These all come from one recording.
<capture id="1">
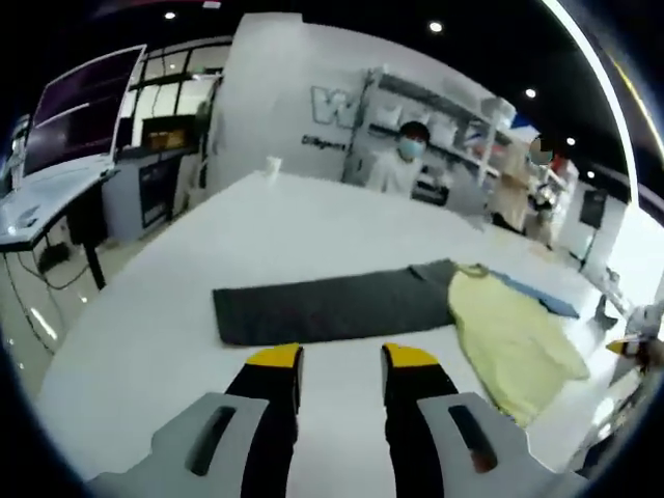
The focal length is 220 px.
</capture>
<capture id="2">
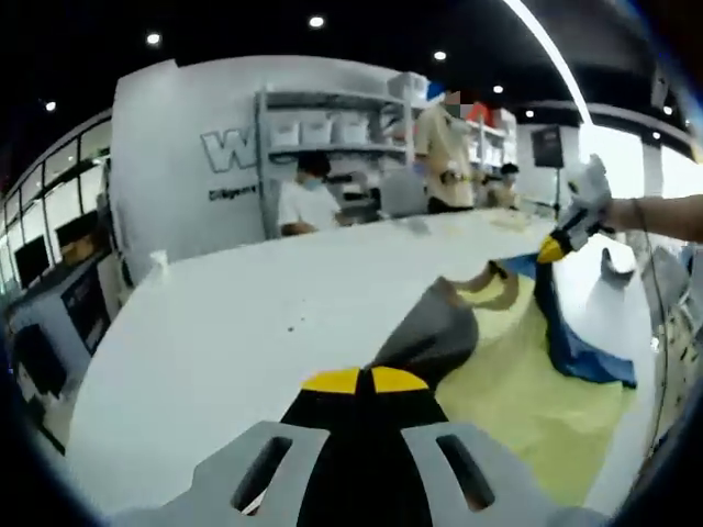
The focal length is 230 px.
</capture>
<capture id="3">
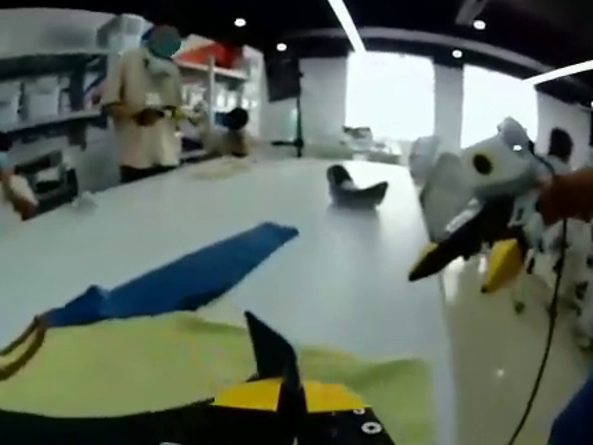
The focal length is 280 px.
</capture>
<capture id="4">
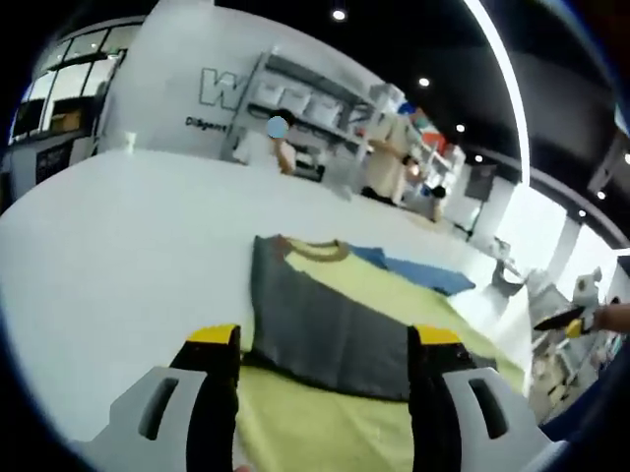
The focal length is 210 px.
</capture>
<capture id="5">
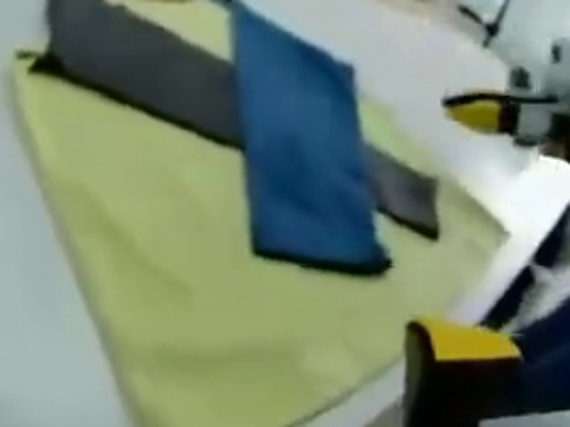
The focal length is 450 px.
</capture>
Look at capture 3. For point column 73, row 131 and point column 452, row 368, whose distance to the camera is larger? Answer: point column 73, row 131
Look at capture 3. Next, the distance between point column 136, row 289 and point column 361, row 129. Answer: 393.1 centimetres
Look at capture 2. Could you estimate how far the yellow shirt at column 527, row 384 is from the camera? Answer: 20.1 centimetres
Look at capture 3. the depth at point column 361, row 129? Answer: 381.5 centimetres
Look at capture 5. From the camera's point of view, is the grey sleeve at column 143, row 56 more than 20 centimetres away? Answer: yes
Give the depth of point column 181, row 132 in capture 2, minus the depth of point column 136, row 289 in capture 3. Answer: 126.7 centimetres
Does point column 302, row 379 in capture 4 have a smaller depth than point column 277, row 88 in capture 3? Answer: yes
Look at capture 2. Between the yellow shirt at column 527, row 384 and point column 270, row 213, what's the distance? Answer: 233.9 centimetres
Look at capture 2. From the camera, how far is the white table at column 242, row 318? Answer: 41.3 centimetres
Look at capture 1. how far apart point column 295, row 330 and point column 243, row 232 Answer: 24.6 centimetres
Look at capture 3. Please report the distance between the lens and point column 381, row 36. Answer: 399.8 centimetres
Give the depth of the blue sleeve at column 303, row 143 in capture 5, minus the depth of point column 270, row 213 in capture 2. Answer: -185.4 centimetres
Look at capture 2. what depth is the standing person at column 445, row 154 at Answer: 131.0 centimetres
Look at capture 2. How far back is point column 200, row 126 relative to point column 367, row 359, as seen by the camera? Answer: 138.3 centimetres
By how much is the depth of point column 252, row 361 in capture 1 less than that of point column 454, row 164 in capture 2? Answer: 119.9 centimetres
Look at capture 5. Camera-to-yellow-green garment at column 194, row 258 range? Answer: 20.7 centimetres
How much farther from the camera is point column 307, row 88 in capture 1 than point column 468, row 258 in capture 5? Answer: 173.0 centimetres
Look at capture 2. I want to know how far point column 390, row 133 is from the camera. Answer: 259.4 centimetres
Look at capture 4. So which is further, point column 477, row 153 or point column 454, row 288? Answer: point column 477, row 153
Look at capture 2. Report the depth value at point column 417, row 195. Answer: 245.1 centimetres
